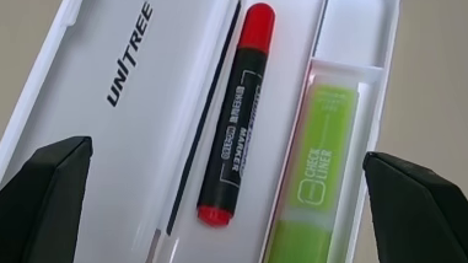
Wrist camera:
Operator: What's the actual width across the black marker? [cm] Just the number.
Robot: 1.7
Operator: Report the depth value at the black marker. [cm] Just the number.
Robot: 23.2
